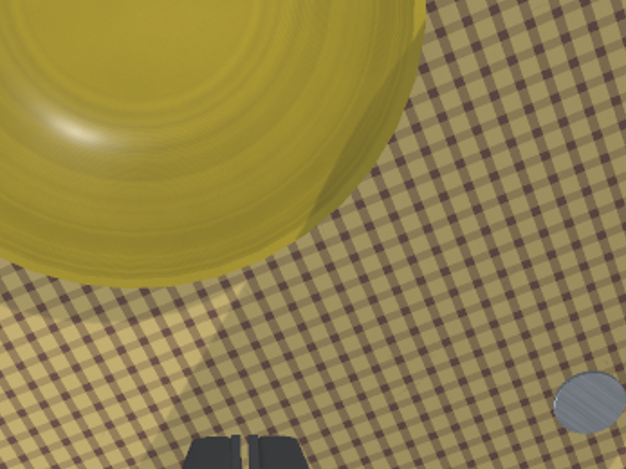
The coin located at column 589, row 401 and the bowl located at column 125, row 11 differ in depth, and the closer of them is the bowl.
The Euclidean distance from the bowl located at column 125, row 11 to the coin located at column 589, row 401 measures twenty-one centimetres.
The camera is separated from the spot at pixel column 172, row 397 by thirty-nine centimetres.
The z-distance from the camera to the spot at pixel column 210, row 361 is thirty-eight centimetres.
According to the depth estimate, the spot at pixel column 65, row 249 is thirty-two centimetres from the camera.
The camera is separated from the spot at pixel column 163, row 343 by thirty-eight centimetres.
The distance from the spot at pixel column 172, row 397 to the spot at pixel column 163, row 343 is two centimetres.
